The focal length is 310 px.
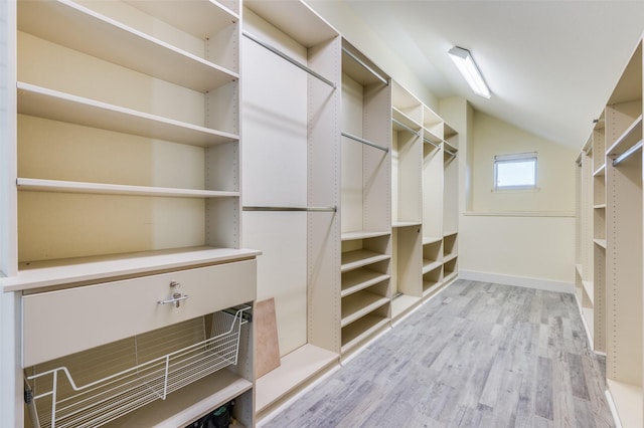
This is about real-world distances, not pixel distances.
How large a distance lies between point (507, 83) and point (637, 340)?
2795mm

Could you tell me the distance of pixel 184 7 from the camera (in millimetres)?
1421

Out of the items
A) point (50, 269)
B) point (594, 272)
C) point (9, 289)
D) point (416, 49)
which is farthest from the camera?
point (416, 49)

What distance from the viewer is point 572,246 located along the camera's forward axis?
4273mm

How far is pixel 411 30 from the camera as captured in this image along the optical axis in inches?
126

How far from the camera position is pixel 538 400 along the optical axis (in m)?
1.86

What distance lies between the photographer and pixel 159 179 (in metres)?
1.53

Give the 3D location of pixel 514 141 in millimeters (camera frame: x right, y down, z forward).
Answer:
(3325, -1259, 5332)

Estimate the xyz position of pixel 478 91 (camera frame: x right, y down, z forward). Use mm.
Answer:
(2071, -1618, 4090)

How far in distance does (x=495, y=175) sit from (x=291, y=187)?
4707mm

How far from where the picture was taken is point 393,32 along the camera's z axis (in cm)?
333

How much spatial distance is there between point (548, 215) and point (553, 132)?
3.98ft

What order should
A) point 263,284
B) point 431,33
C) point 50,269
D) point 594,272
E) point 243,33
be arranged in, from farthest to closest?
point 431,33 → point 594,272 → point 263,284 → point 243,33 → point 50,269

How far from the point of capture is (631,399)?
1.74m

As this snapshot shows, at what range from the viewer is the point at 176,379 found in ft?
4.68

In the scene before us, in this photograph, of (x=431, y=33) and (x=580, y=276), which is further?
(x=580, y=276)

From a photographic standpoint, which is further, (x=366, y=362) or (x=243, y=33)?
(x=366, y=362)

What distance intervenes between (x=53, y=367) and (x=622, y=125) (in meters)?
3.15

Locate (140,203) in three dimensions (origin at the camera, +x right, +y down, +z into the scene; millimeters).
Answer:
(-859, -50, 1461)

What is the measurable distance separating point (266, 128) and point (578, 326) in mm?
3503

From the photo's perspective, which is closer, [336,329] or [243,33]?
[243,33]

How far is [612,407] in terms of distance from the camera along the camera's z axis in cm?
175

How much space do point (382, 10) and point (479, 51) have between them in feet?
3.32
